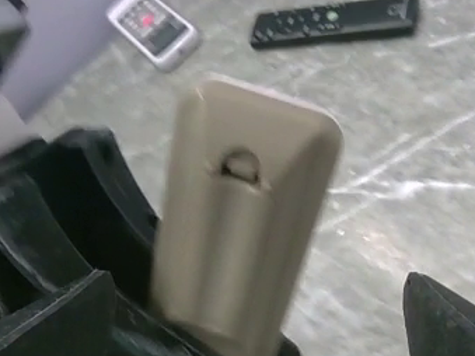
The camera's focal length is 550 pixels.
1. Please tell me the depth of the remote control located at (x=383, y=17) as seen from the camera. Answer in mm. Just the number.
462
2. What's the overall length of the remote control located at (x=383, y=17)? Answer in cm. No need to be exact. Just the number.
15
